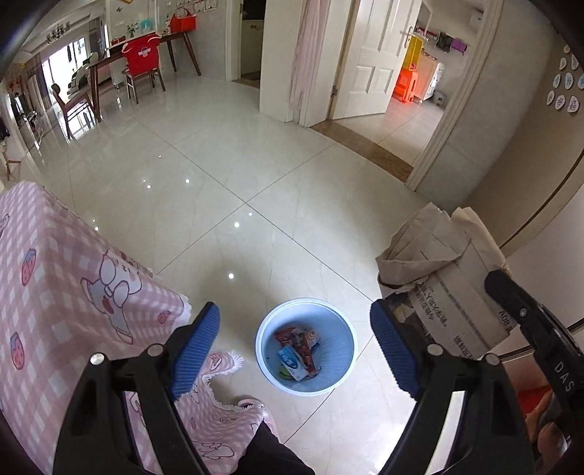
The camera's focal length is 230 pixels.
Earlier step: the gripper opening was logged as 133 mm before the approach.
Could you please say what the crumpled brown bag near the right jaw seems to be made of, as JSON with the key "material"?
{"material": "paper"}

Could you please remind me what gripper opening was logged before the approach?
133 mm

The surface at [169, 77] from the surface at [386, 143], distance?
3.0 m

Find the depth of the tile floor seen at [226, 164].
1.2 m

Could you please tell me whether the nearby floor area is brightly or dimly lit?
Brightly lit

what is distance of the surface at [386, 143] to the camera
1.5 m

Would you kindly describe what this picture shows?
A gripper with dark jaws reaches over a glossy tiled floor in a home, with a round light-blue container holding a few items, a crumpled brown bag beside the right jaw, and a patterned pink cloth on the left.

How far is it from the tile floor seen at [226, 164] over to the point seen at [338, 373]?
1.1 m

